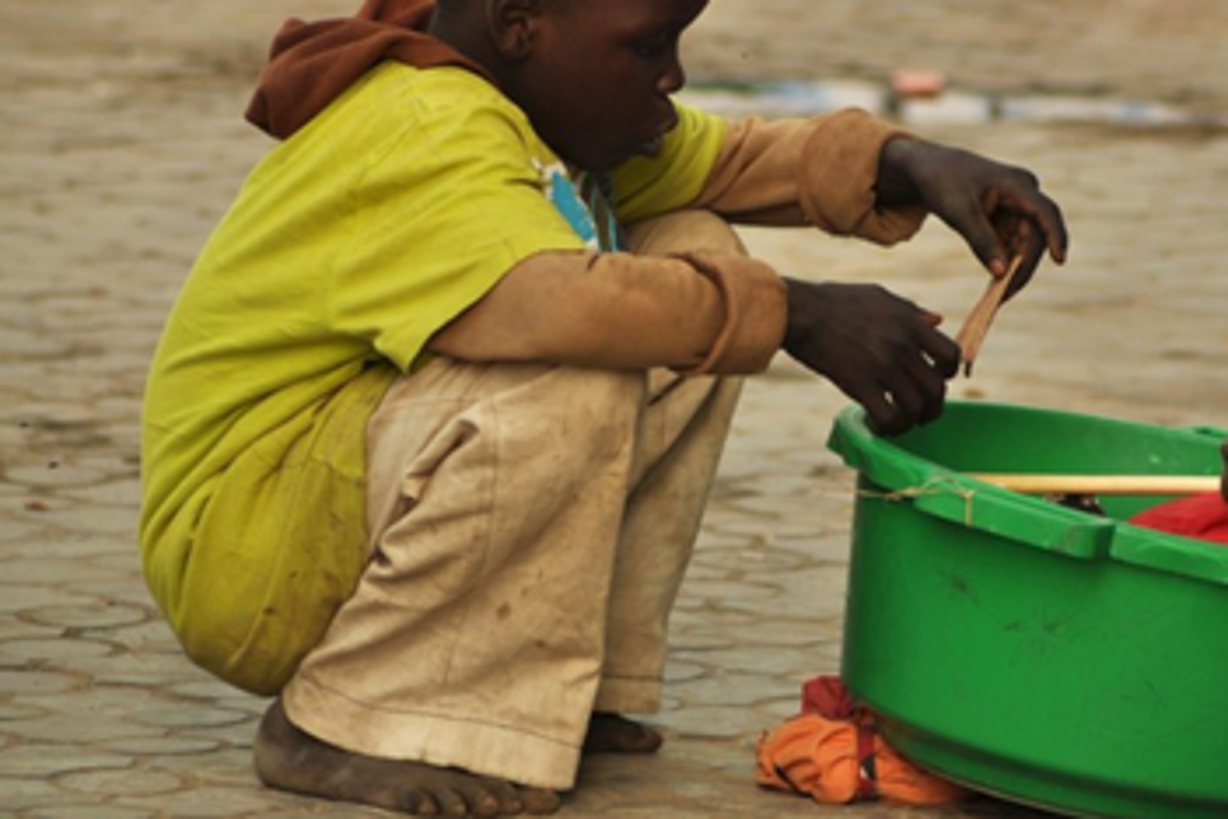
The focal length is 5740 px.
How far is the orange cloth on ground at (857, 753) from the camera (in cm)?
679.3
